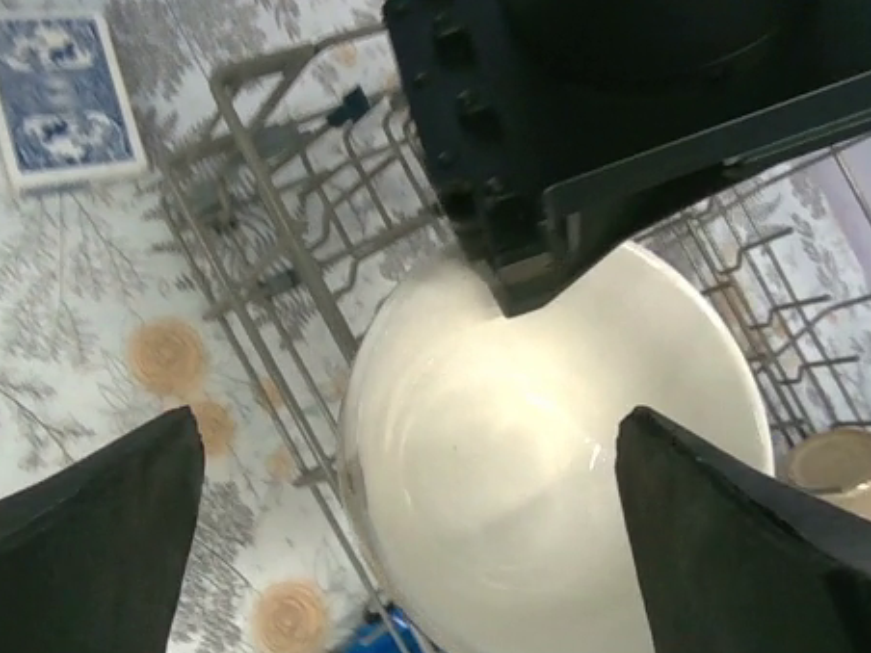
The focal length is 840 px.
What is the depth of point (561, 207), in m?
0.142
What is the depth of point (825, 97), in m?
0.131
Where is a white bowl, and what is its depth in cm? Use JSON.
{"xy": [490, 397], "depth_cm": 25.5}
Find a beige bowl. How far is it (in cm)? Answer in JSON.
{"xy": [848, 465], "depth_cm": 47.9}
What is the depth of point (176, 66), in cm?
46.2
